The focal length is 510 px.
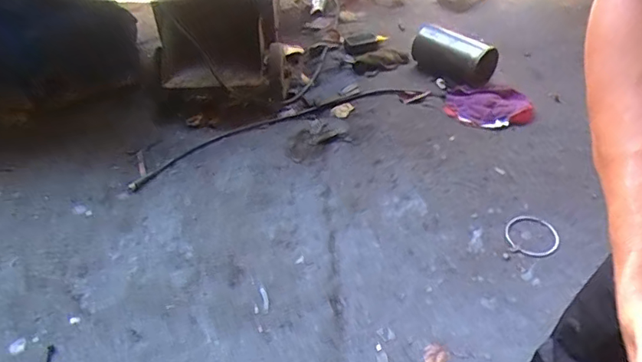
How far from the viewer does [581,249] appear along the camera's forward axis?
96.7 centimetres

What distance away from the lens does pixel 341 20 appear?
5.391ft

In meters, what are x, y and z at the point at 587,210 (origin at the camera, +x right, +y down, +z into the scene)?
(0.542, 0.060, 1.039)

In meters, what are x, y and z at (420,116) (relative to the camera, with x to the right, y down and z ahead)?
(0.249, -0.162, 1.283)

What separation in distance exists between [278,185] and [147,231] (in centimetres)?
28.9

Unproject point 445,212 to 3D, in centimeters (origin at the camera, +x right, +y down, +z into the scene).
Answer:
(25.7, 6.6, 105.6)

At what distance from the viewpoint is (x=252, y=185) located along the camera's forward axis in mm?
1129

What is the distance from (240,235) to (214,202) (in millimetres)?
126

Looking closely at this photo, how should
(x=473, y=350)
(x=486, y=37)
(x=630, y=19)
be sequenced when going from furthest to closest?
(x=486, y=37) → (x=473, y=350) → (x=630, y=19)

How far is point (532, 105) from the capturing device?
50.40 inches

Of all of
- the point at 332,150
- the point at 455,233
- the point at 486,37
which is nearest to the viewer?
the point at 455,233

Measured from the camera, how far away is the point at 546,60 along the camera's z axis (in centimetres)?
141.2

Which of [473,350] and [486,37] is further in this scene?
[486,37]

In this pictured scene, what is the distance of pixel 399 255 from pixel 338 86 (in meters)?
0.57

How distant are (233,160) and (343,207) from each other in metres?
0.29

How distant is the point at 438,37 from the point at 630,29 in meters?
1.07

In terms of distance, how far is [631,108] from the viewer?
1.027ft

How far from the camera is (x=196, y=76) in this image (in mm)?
1299

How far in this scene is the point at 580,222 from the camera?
102.3 centimetres

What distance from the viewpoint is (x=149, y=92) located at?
1247 millimetres

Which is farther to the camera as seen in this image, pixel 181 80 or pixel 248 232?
pixel 181 80

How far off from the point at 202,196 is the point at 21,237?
37.0 centimetres

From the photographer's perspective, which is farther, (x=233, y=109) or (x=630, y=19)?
(x=233, y=109)
